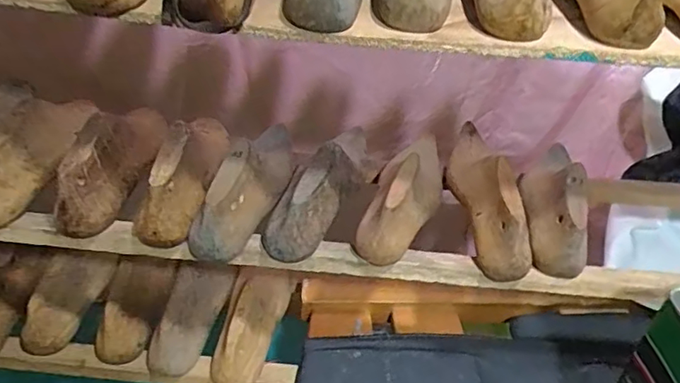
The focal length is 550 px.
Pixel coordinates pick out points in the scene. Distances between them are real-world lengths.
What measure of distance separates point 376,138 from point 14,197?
1.737 ft

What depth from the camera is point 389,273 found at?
0.556m

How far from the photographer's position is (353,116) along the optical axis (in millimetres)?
945

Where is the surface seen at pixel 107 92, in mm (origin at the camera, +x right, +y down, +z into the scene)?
(-317, -135, 752)

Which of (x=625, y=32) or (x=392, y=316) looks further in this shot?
(x=392, y=316)

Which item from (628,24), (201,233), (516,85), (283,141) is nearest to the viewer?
(628,24)

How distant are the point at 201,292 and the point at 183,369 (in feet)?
0.301

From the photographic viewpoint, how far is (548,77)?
3.072 ft

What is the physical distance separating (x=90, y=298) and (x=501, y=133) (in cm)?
71.4

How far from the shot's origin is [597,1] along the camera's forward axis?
421 mm

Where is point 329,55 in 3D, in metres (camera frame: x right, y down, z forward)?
(-0.017, -0.206, 0.840)

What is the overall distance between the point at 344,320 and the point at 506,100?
48.6cm

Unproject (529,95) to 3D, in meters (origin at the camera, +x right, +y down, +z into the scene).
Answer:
(0.327, -0.166, 0.954)

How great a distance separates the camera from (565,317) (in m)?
0.732

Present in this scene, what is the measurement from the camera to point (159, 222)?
1.678ft

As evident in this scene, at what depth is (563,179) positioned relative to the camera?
0.578 meters

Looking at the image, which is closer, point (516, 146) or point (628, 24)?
point (628, 24)

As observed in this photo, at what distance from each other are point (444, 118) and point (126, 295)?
57.3 cm

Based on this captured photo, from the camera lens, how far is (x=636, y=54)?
408 millimetres

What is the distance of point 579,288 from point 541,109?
1.640 ft

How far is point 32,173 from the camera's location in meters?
0.558

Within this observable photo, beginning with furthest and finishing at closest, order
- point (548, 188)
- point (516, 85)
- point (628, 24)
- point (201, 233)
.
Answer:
point (516, 85) > point (548, 188) > point (201, 233) > point (628, 24)
